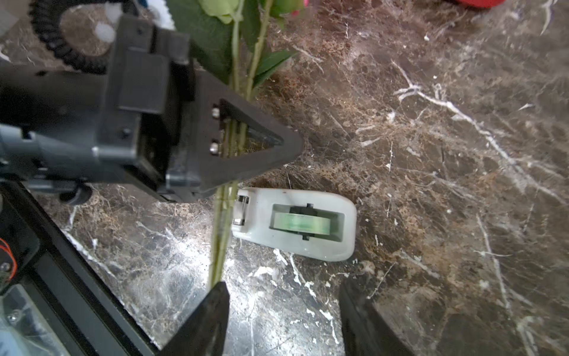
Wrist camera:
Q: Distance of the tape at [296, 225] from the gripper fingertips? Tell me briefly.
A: roughly 2.9 in
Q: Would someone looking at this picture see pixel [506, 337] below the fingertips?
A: Yes.
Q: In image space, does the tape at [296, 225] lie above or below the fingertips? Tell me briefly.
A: The tape at [296, 225] appears above the fingertips in the image.
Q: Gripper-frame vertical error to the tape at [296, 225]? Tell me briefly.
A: Go 0.8 in down.
